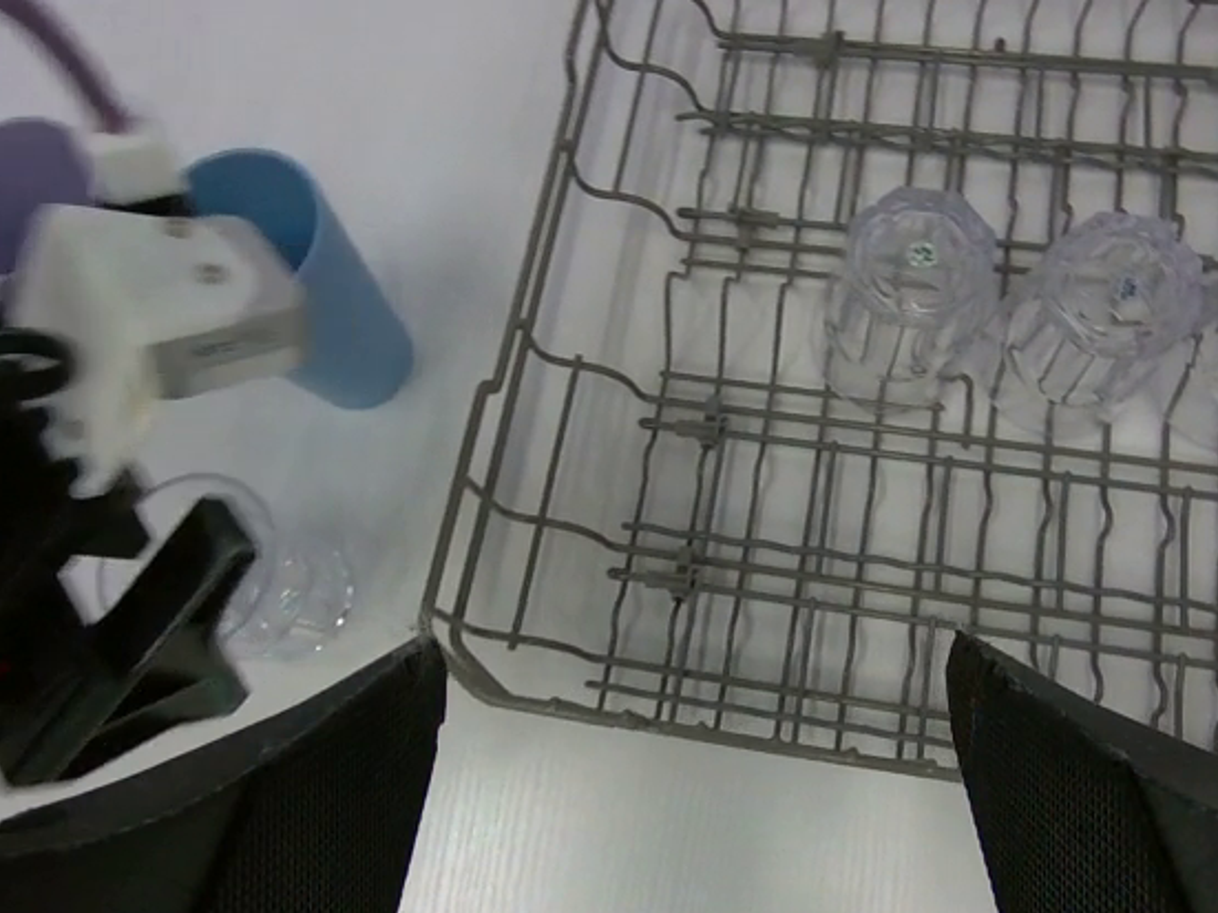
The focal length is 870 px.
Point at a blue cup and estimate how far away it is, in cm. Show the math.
Pixel: (359, 363)
Opposite edges: (236, 151), (375, 405)
Span in pixels = √((375 − 236)² + (405 − 151)²) = 290 px
True span ≈ 13.8 cm
Distance from the camera = focal length × true span / span in pixels = 870 × 13.8 / 290 = 41.4 cm
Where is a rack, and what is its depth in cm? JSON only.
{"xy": [697, 547], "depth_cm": 44.2}
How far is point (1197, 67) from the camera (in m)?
0.49
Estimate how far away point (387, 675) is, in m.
0.12
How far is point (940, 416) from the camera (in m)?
0.45
